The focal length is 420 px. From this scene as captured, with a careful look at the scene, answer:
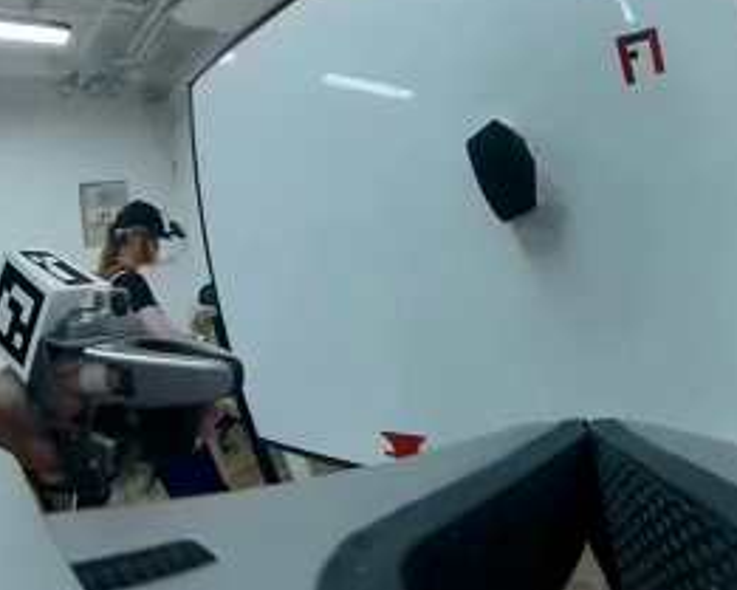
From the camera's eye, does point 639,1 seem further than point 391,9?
No

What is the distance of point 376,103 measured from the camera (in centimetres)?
64.0

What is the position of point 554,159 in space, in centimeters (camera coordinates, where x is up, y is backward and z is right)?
(15.8, -44.9, 20.7)

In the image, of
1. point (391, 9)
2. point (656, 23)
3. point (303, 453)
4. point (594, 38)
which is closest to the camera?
point (656, 23)

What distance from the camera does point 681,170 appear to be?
342mm

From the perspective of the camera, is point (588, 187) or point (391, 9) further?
point (391, 9)

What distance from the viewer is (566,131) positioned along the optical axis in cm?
42.9

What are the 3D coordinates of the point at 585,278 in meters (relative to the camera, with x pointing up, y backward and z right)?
(0.014, -0.454, 0.246)

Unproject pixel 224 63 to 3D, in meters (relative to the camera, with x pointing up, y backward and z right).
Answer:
(0.503, -0.976, -0.368)

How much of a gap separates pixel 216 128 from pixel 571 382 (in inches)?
37.52

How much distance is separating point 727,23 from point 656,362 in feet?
1.31

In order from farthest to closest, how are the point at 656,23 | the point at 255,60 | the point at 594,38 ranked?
the point at 255,60 → the point at 594,38 → the point at 656,23

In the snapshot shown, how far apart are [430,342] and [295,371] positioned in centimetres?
39.6

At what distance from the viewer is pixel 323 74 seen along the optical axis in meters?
0.72

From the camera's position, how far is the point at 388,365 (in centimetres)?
74.5

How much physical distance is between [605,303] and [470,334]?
20.8 cm

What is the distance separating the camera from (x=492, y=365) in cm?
58.7

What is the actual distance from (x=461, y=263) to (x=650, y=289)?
0.853 ft

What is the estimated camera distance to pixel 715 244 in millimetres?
334

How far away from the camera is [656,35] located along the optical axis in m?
0.32

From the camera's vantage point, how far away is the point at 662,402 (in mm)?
421

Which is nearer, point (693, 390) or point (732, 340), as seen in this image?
point (732, 340)

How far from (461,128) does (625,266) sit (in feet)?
0.93
